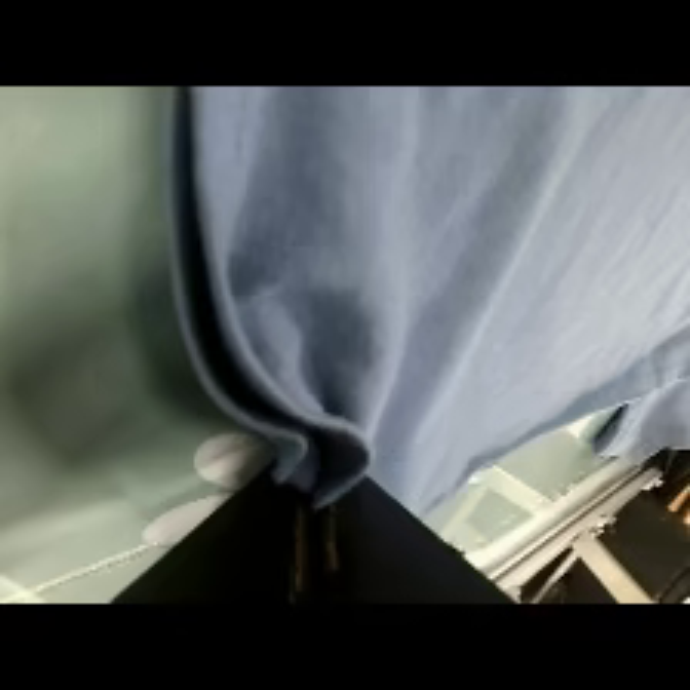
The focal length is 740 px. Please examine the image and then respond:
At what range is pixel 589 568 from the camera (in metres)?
0.708

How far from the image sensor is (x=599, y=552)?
2.336ft
